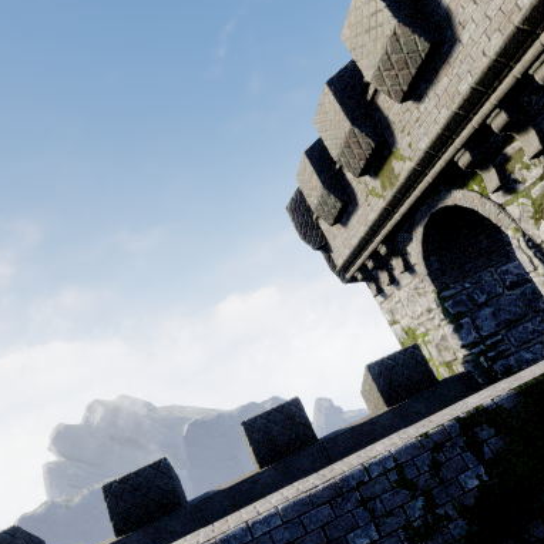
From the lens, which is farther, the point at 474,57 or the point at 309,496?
the point at 474,57

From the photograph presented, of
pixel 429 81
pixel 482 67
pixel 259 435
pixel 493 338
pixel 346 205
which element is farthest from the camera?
pixel 346 205

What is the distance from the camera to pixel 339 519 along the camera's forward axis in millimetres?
5357

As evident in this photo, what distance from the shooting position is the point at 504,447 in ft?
19.2

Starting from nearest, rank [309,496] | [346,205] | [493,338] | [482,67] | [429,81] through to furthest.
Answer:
[309,496] → [482,67] → [429,81] → [493,338] → [346,205]

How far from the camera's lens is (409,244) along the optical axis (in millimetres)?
10982

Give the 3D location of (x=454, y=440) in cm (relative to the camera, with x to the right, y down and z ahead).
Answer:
(219, 202, 581)

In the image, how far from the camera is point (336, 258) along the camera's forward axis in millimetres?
14078

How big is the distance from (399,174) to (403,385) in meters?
4.54

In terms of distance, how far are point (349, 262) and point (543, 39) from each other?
26.9 feet

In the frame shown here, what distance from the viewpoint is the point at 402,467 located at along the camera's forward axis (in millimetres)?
5628

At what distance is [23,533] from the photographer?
28.5ft

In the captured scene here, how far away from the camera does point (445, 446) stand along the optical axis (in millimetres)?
5771

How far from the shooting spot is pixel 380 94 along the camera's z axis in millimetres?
8939

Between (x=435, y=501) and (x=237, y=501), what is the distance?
14.9ft

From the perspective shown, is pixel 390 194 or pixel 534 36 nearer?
pixel 534 36

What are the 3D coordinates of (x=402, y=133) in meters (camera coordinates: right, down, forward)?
(2.45, -2.68, 8.81)

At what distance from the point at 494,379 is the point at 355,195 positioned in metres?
5.10

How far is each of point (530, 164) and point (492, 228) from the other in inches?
164

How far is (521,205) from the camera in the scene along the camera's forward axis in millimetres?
7554

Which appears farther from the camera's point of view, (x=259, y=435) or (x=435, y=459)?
(x=259, y=435)

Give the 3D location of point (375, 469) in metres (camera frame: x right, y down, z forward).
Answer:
(1.19, 2.30, 5.58)

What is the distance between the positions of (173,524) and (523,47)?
9.51m
